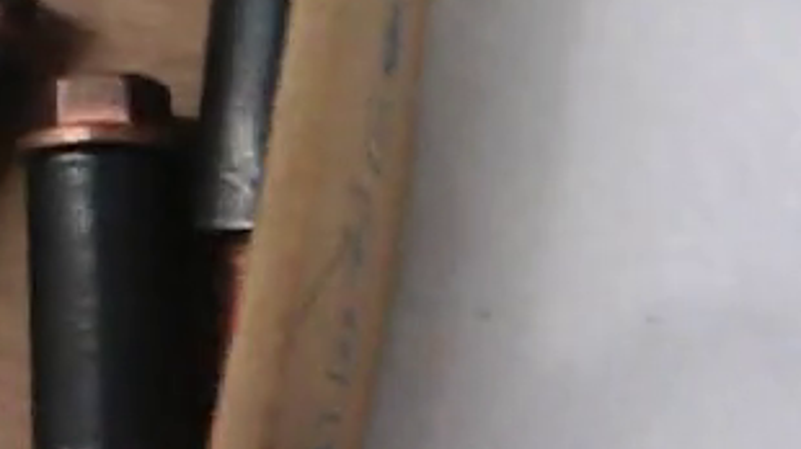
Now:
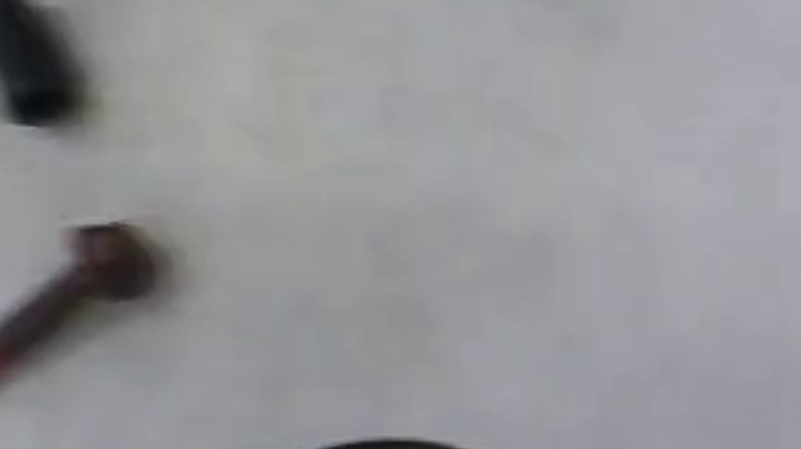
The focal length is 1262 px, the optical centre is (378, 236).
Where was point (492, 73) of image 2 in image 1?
out of view
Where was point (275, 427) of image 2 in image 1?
out of view
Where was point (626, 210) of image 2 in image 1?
out of view
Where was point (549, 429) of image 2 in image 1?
out of view
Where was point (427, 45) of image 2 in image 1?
out of view
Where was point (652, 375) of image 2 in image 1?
out of view
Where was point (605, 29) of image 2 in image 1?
out of view
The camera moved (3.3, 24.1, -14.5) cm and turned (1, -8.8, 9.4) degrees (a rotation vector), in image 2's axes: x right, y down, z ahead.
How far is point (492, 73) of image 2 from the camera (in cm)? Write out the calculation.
Match in image 1: out of view, so can't triangulate
Estimated depth: about 24.2 cm
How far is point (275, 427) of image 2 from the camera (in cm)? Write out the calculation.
Match in image 1: out of view, so can't triangulate
Estimated depth: about 24.4 cm
